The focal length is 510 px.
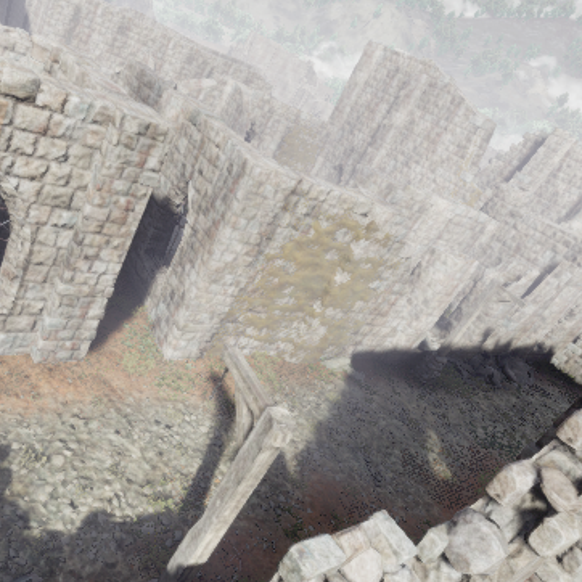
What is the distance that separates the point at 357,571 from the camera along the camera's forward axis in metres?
5.30

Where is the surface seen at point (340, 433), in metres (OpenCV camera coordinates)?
(1.30, 4.09, 15.37)

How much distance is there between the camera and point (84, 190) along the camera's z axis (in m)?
10.2

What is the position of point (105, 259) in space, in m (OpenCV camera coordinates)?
(-4.23, -0.72, 11.10)

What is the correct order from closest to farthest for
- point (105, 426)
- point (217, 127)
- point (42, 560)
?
1. point (42, 560)
2. point (105, 426)
3. point (217, 127)

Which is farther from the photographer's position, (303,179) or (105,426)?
(303,179)

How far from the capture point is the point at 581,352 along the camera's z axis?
31.6 metres

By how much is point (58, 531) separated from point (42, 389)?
11.8ft

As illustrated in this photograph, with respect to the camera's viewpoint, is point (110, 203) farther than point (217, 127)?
No

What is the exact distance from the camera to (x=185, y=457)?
452 inches

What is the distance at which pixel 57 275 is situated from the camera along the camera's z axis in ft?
36.0

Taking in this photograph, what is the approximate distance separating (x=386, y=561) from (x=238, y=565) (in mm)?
5341

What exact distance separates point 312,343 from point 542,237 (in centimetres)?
1627

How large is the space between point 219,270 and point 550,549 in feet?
31.3

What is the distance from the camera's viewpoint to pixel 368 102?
36873mm

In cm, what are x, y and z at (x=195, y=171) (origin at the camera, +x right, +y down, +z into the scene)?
(-289, -356, 1490)

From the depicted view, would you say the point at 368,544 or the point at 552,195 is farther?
the point at 552,195

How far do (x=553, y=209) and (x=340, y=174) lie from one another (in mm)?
14050

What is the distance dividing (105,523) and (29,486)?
1.55 m

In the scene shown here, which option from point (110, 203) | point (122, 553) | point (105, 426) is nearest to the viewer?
point (122, 553)

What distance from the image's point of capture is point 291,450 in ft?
44.5

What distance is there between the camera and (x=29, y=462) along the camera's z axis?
30.5ft

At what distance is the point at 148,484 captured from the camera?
33.4 feet
